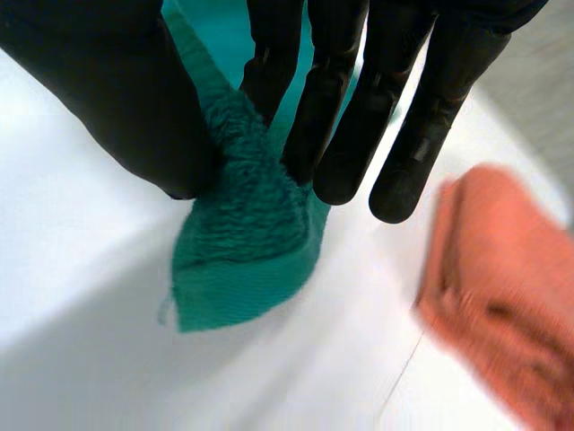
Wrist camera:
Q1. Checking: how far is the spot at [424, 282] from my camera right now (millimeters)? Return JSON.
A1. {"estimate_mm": 300}

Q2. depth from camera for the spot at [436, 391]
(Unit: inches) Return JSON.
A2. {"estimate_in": 10.2}

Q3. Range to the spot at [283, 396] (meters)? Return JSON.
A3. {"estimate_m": 0.208}

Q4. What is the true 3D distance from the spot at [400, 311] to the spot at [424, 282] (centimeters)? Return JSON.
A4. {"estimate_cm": 4.1}

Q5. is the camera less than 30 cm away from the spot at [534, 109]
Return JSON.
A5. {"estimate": false}

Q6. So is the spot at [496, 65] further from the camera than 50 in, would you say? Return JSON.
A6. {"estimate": false}

